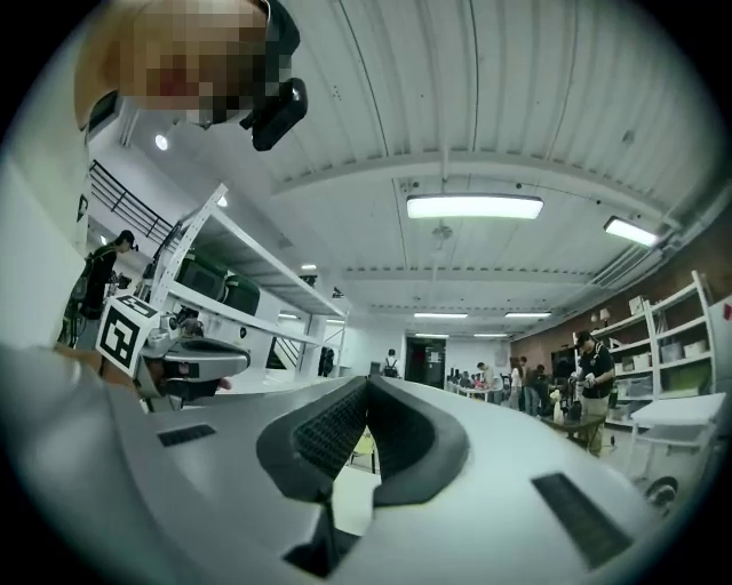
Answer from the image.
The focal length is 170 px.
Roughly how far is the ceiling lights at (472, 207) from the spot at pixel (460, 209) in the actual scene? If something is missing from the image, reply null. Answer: 0.11 m
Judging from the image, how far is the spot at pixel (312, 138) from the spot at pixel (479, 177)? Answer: Close to 1.54 m.
